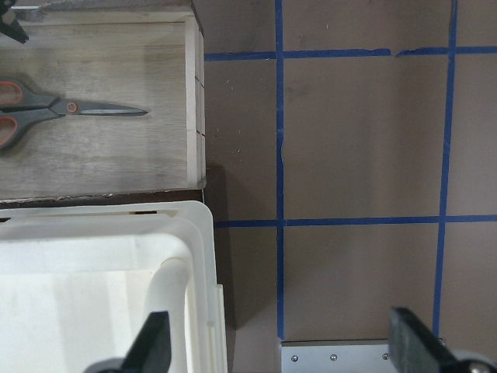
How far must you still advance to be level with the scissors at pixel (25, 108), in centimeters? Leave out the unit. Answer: 23.9
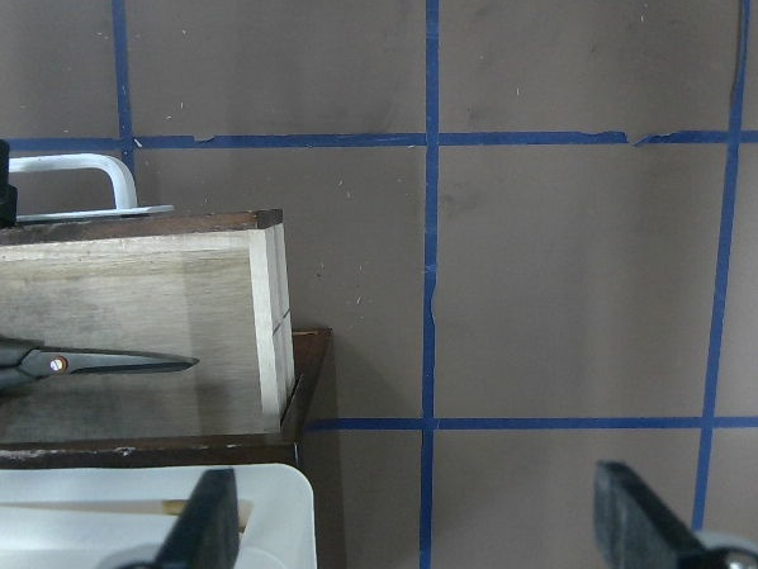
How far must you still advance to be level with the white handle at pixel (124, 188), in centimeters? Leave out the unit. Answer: 29.7
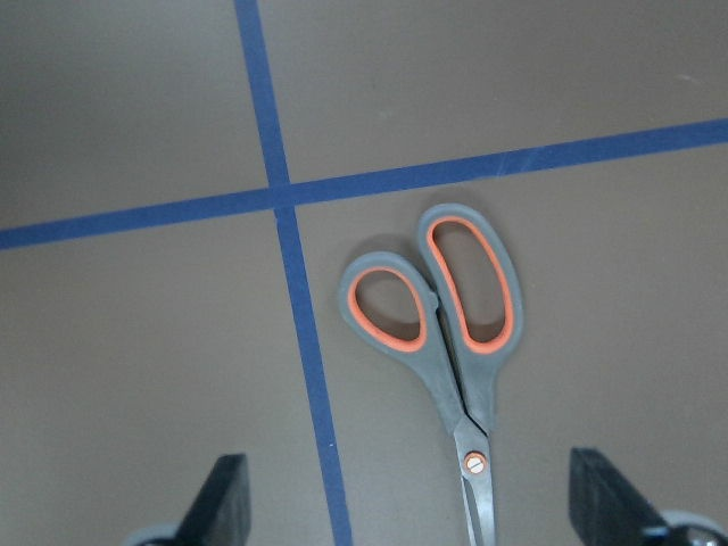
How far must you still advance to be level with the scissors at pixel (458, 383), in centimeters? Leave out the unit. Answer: 9.0
